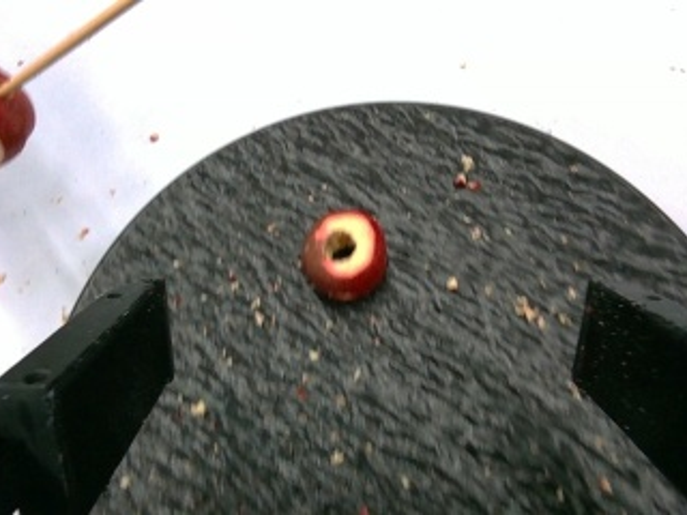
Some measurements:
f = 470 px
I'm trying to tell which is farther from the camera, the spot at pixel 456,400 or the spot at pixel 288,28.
The spot at pixel 288,28
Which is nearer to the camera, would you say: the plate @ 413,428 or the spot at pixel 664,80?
The plate @ 413,428
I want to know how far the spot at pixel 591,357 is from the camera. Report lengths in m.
Around 0.093 meters
